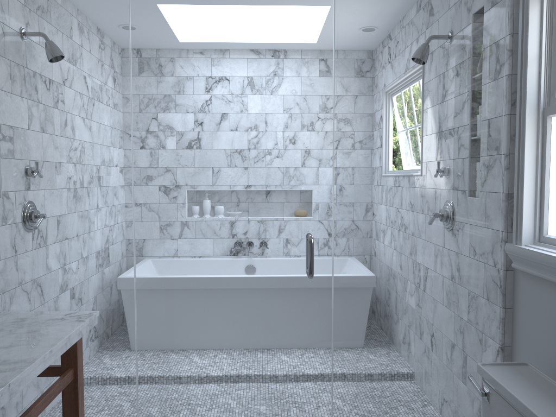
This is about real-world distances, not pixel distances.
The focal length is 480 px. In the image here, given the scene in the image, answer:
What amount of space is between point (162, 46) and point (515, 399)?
6.55m

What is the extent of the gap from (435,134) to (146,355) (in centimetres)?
394

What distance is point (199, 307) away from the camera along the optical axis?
4.99m

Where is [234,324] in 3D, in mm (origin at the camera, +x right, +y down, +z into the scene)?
(-449, 1196, 4943)

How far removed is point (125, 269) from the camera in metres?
5.91

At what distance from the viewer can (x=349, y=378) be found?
4.61 m

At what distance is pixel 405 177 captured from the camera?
5711 millimetres

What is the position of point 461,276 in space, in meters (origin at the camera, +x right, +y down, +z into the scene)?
(1.76, 0.65, 4.62)

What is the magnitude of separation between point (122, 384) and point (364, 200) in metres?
3.65

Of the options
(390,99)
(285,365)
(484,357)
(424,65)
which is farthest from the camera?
(390,99)

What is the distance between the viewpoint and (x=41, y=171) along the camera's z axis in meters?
5.04

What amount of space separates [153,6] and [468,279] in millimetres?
4989

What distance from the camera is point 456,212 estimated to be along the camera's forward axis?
4.93m

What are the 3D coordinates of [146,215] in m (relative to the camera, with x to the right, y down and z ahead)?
(-1.67, 0.09, 6.11)

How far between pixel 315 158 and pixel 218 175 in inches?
51.7

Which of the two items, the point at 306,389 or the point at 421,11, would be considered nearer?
the point at 306,389

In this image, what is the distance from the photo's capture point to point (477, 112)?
17.4 ft

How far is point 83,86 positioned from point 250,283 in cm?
324

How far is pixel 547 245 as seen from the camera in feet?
5.97

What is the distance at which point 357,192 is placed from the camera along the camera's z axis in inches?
251

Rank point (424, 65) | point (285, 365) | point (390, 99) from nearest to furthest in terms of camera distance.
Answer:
1. point (285, 365)
2. point (424, 65)
3. point (390, 99)

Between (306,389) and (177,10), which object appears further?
(177,10)

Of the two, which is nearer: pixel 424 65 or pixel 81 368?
pixel 81 368
